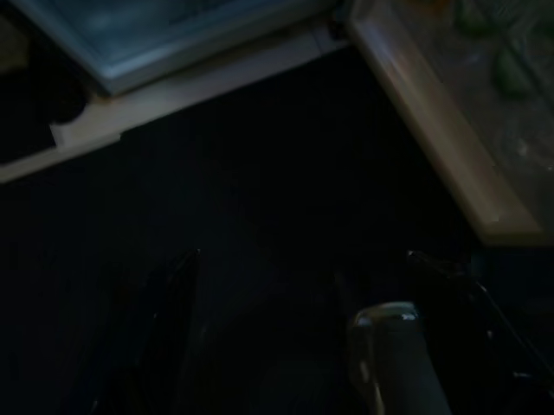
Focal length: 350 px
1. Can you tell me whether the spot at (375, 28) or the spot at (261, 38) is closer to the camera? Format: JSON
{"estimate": "spot at (375, 28)"}
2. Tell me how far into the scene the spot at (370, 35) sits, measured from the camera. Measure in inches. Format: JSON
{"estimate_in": 22.1}
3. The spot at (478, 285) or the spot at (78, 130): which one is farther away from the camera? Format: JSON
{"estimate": "spot at (78, 130)"}
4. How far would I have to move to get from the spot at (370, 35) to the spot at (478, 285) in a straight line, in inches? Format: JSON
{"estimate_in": 22.5}
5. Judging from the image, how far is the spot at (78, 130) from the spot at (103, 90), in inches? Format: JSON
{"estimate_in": 3.6}
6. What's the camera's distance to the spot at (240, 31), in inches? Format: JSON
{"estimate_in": 23.9}
